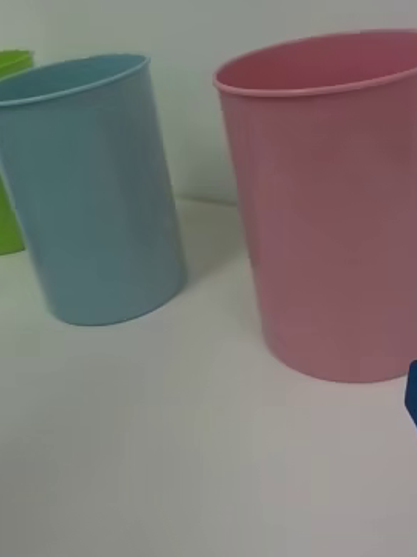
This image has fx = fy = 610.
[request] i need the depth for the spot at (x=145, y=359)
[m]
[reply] 0.509
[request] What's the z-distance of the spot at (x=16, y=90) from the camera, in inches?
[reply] 21.6
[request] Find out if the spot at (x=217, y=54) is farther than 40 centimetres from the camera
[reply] Yes.
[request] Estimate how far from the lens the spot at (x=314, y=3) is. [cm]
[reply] 51.4
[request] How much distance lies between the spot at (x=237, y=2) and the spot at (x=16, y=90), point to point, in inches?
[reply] 8.9
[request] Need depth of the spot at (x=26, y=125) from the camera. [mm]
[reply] 442
